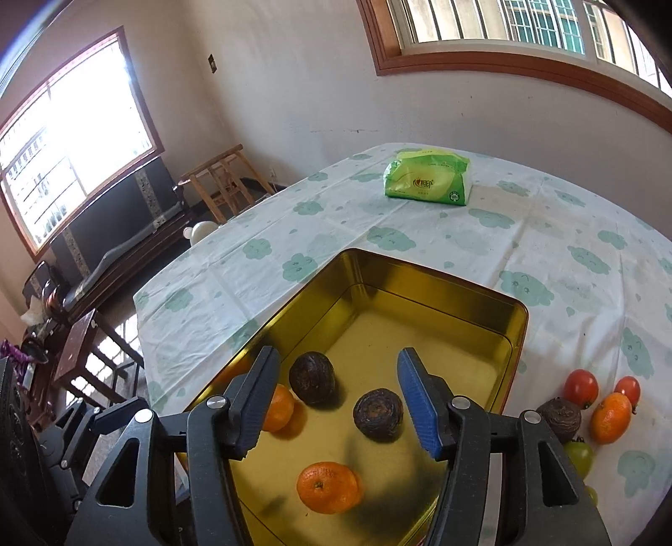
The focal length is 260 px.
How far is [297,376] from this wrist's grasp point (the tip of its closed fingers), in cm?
7.6

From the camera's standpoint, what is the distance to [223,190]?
1.245m

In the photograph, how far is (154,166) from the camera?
1.821m

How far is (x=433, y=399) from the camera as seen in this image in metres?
0.080

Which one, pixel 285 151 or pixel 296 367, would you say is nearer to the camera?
pixel 296 367

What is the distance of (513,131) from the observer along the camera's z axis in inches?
20.60

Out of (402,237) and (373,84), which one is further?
(373,84)

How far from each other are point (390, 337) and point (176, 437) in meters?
0.189

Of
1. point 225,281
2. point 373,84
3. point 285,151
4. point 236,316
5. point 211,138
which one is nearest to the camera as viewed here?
point 236,316

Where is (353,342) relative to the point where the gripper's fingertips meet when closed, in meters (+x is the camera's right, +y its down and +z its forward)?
(0.014, 0.015, 0.099)

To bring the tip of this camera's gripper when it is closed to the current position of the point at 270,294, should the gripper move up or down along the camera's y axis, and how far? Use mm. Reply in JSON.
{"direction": "up", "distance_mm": 25}

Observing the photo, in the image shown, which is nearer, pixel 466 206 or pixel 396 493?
pixel 396 493

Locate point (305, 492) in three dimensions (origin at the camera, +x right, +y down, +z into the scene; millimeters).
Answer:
(-19, 129, 122)

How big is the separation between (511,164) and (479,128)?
29.1 cm

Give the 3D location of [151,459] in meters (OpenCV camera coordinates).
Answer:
(-0.053, 0.050, 0.047)

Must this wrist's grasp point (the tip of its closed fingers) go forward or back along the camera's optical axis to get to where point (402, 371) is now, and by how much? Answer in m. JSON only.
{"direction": "back", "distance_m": 0.020}

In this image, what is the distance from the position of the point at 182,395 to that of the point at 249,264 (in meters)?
0.207

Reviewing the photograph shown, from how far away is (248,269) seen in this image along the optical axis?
35.3cm

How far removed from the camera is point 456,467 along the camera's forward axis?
4.9cm

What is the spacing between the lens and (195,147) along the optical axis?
2.147 m

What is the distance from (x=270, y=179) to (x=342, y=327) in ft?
7.016

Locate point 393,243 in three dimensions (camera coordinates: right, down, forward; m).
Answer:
(0.071, -0.052, 0.317)

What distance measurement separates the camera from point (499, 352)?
0.593 ft

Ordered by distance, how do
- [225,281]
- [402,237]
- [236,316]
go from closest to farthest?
1. [236,316]
2. [402,237]
3. [225,281]

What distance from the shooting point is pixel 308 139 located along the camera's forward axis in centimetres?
132.9

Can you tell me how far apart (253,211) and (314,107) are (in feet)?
3.236

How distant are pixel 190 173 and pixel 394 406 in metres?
1.421
